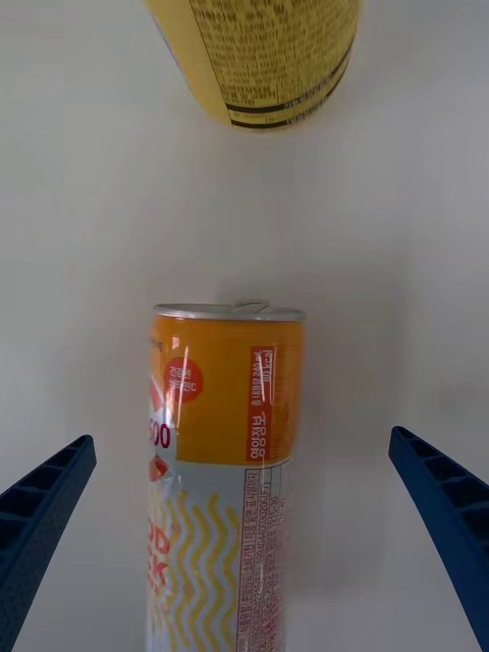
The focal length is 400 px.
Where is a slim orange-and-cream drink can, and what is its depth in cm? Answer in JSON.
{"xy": [225, 448], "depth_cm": 11.8}
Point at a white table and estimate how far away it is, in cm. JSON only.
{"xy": [408, 254], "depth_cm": 15.5}
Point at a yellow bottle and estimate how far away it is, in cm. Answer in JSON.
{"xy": [267, 62], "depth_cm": 10.5}
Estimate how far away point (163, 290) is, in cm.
16.7
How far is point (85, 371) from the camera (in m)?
0.175
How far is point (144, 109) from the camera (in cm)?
16.2
